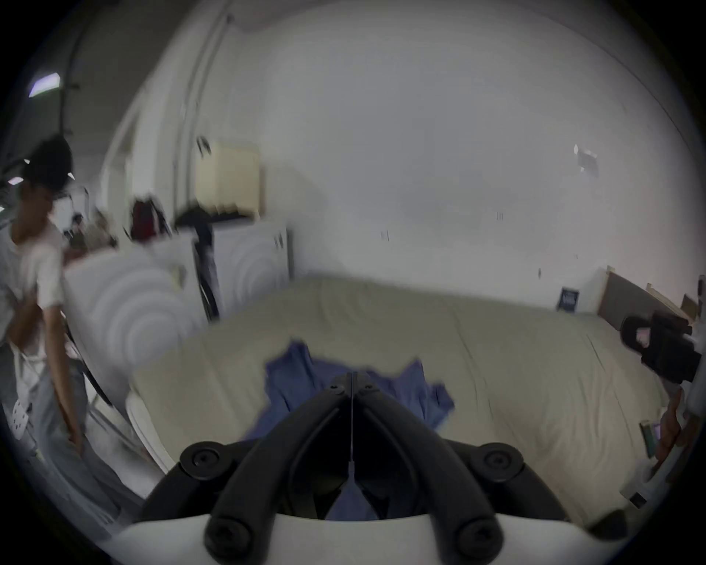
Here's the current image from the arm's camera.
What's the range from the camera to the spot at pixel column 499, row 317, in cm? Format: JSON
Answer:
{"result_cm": 79.7}
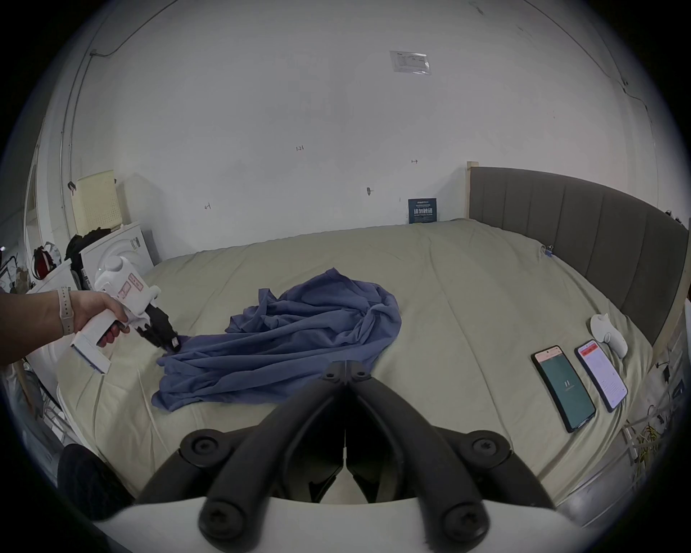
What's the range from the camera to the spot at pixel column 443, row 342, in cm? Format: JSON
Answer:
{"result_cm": 31.1}
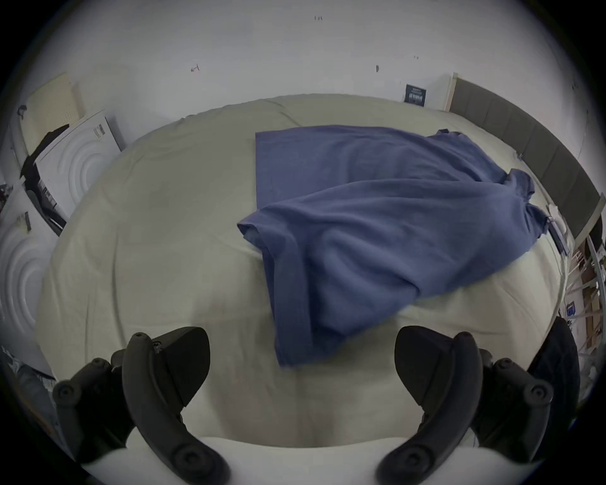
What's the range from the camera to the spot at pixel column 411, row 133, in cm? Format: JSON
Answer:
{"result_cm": 30.1}
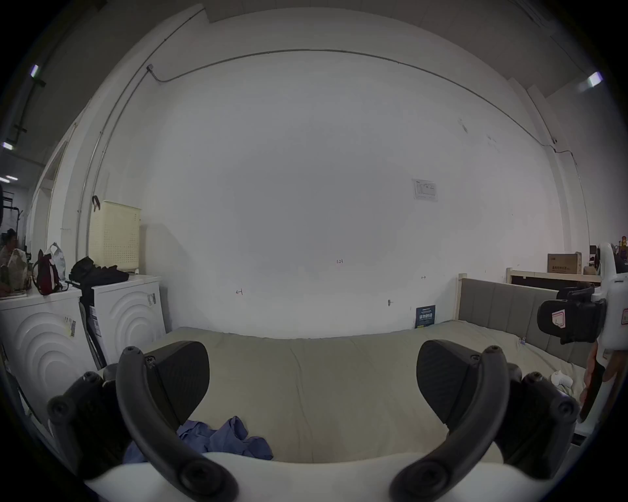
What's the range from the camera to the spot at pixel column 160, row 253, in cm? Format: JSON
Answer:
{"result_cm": 111.6}
